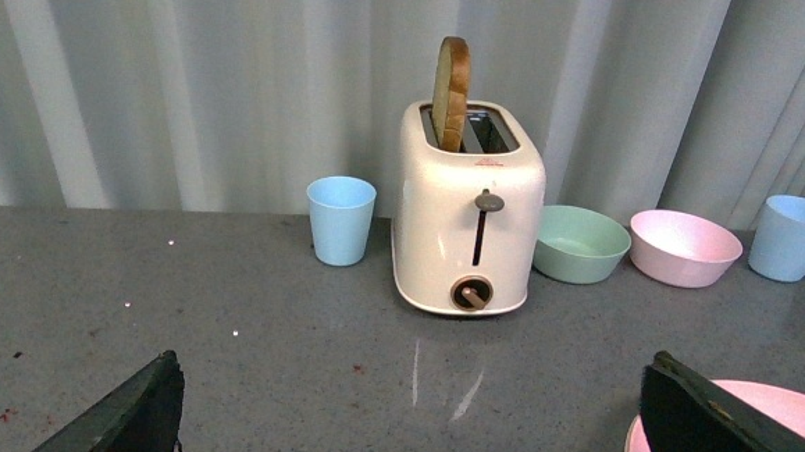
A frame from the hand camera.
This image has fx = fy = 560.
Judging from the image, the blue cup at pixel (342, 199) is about ten centimetres long.
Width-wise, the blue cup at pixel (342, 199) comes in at seven centimetres.
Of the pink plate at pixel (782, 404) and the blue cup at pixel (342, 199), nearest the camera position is the pink plate.
